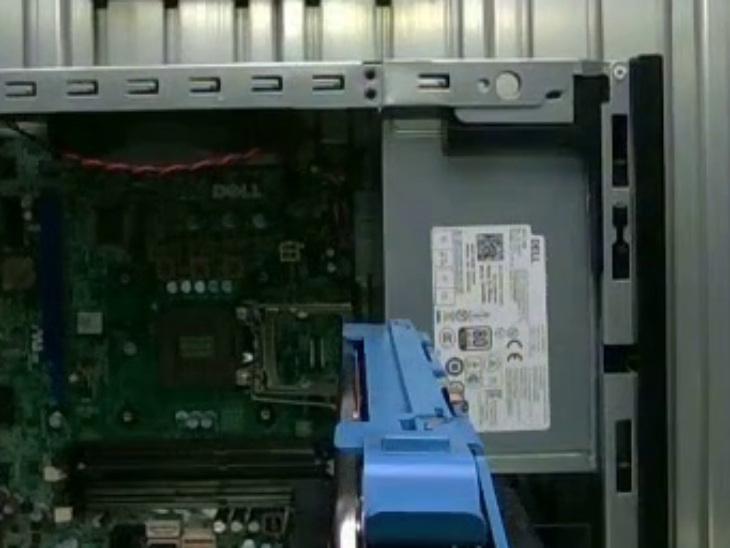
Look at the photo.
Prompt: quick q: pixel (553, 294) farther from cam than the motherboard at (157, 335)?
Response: no

